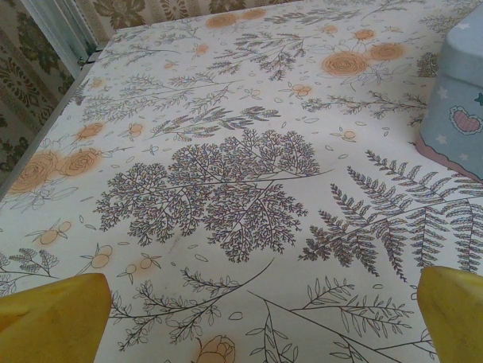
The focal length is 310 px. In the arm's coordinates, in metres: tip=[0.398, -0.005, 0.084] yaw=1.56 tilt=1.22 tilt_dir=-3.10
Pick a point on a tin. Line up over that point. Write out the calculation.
Tin: pixel (477, 108)
Where the gripper would land: (283, 346)
Gap right in the picture ≈ 0.108 m
Gap up in the picture ≈ 0.090 m
Picture right, in the arm's axes = (cos(yaw), sin(yaw)) = (cos(1.56), sin(1.56)) = (0.011, 1.000)
Picture up, in the arm's axes = (-sin(yaw), cos(yaw)) = (-1.000, 0.011)
Move = gap right · picture right + gap up · picture up = 0.108 · (0.011, 1.000) + 0.090 · (-1.000, 0.011) = (-0.089, 0.109) m
New position = tip + move = (0.398, -0.005) + (-0.089, 0.109) = (0.309, 0.104) m
Length of the move = √((-0.089)² + 0.109²) = 0.141 m
Lined up before moving (within 0.02 m)? 0.141 ≥ 0.02, so no
